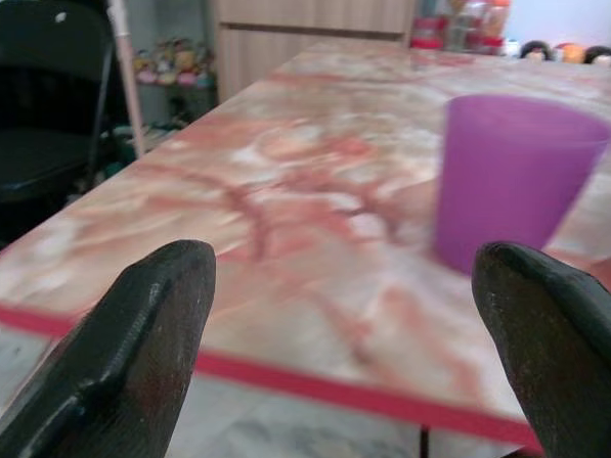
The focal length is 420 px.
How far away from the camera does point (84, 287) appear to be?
0.20 m

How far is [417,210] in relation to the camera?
0.920 feet

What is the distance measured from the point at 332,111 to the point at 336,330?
0.33 m

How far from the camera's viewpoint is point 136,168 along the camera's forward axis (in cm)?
31.9

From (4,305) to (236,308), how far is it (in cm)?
10.7

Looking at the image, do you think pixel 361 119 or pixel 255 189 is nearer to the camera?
pixel 255 189

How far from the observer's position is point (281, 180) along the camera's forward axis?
30.9 centimetres

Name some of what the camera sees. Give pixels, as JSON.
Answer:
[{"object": "purple cup", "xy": [513, 182]}]

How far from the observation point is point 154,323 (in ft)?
0.22

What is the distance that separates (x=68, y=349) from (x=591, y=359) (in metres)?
0.08

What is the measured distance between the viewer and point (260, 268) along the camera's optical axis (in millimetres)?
220

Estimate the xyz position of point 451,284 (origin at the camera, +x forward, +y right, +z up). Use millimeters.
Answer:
(215, 76, -29)

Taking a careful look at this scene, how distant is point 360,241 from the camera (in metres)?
0.24

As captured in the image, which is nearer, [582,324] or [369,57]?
[582,324]

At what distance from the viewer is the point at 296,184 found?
30.5 cm

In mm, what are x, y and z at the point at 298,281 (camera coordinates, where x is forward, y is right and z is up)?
(212, -4, -27)

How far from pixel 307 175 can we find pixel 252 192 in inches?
1.94
